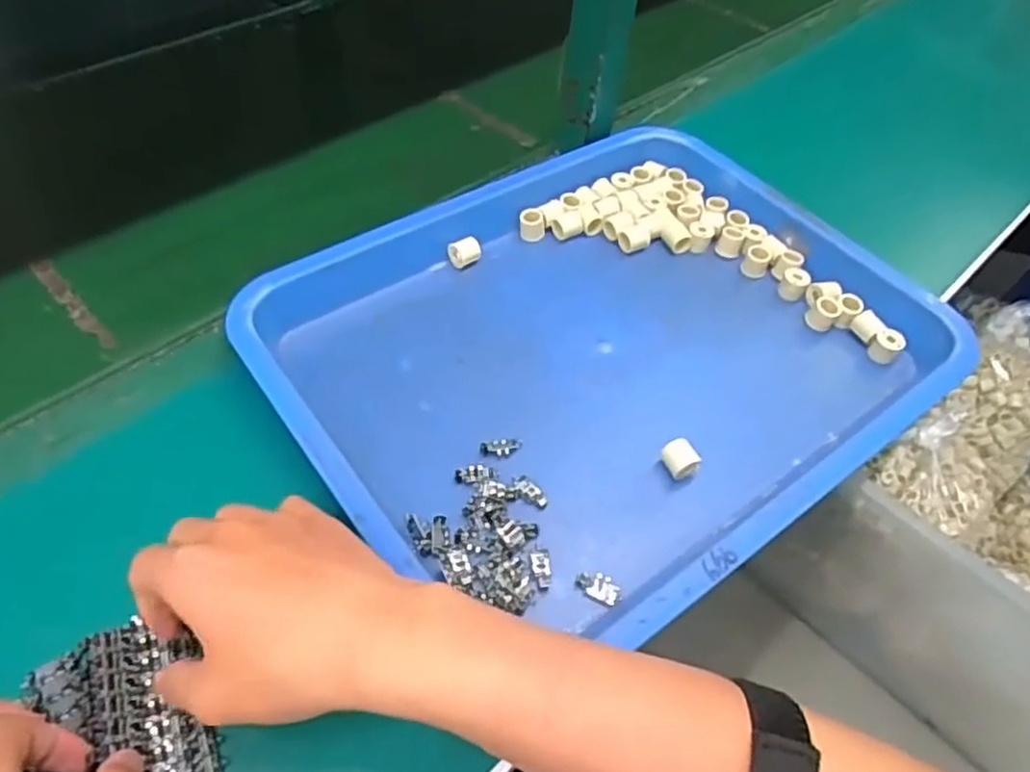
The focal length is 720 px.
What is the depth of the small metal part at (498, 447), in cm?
45.1
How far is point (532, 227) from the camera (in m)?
0.582
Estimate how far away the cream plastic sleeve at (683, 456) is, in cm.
45.9
